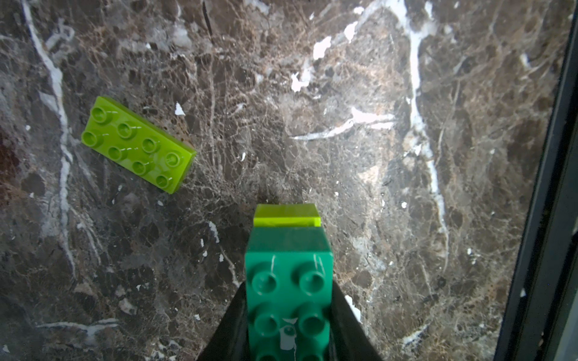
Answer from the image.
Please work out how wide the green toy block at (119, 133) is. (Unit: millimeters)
33 mm
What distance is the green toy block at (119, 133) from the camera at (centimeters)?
12.5 cm
